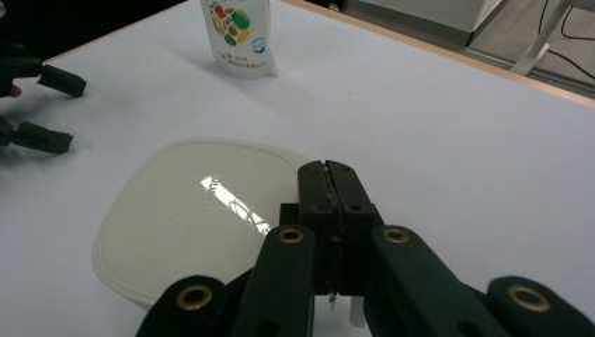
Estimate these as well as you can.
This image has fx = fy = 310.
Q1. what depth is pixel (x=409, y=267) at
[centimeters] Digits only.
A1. 6.1

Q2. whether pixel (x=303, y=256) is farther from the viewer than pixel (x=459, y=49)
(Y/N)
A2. N

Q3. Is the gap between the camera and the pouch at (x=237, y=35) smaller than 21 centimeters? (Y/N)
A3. N

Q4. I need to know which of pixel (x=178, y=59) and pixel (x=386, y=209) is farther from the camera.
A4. pixel (x=178, y=59)

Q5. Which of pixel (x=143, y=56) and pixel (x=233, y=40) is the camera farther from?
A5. pixel (x=143, y=56)

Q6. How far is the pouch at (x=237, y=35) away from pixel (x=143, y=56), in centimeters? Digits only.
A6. 16.2

